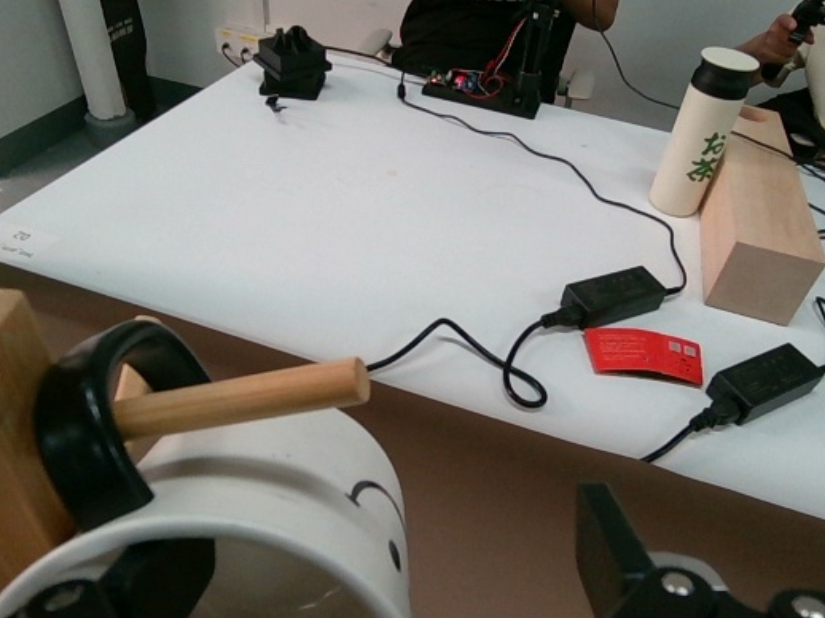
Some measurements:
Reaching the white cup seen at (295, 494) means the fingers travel 2.2 centimeters to the left, 1.2 centimeters up and 2.3 centimeters back.
